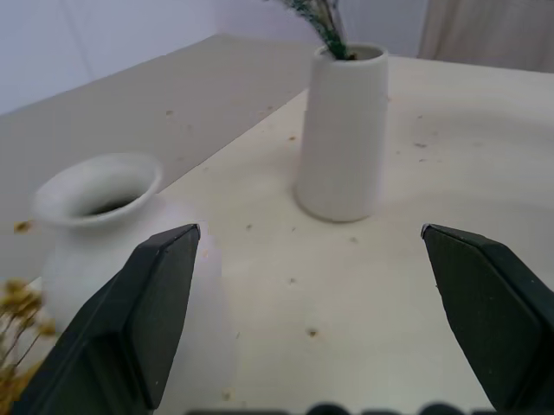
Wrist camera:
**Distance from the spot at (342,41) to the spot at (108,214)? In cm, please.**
Around 18.7 centimetres, point to point.

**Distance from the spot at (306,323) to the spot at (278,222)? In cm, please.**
Around 10.5 centimetres, point to point.

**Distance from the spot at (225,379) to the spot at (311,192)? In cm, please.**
Around 15.9 centimetres, point to point.

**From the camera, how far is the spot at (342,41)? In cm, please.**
22.7 centimetres, roughly.

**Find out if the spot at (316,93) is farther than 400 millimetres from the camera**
no

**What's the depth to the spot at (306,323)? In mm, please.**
The camera is 230 millimetres from the spot at (306,323).

